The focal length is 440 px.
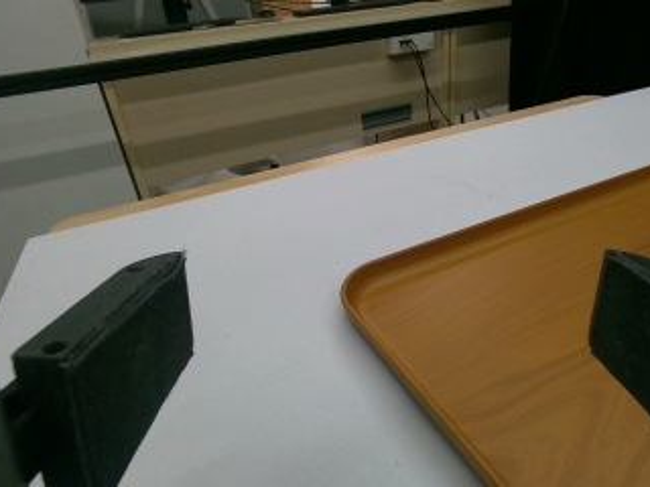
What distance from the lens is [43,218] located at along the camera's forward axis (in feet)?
4.160

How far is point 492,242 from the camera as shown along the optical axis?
28.6cm

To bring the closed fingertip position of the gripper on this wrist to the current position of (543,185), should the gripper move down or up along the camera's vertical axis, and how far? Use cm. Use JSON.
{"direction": "up", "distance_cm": 5.6}

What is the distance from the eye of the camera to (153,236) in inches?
14.46

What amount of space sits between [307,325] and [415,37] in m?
1.491

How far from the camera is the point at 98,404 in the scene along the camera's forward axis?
65 millimetres

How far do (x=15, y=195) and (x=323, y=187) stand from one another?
3.817 feet

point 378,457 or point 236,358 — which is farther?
point 236,358

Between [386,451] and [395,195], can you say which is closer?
[386,451]

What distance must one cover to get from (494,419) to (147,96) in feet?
4.390

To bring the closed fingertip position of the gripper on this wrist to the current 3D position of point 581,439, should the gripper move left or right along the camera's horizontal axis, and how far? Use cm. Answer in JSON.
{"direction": "right", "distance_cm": 8.1}

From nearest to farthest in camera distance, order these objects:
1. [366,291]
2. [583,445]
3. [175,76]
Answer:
1. [583,445]
2. [366,291]
3. [175,76]

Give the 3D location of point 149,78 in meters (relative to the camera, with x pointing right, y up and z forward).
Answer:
(-0.494, 0.467, 1.258)

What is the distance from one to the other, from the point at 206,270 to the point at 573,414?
0.233 metres

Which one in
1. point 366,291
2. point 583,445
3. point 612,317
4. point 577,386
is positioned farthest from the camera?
point 366,291

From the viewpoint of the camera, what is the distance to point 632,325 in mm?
82

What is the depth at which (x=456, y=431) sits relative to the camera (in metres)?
0.160

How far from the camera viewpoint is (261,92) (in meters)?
1.388

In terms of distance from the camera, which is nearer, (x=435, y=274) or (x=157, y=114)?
(x=435, y=274)

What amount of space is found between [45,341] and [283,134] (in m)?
1.464

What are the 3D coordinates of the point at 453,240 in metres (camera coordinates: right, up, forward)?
(0.083, 0.002, 0.282)

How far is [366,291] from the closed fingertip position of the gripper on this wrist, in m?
0.144

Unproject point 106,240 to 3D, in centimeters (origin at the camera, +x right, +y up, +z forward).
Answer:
(-18.0, 0.3, 37.0)

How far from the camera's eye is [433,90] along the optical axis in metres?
1.602

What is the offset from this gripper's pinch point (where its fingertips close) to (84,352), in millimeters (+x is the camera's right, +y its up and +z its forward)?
(-47, -8, -51)

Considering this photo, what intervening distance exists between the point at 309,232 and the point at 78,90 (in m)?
1.131

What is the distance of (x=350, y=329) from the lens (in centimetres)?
23.4
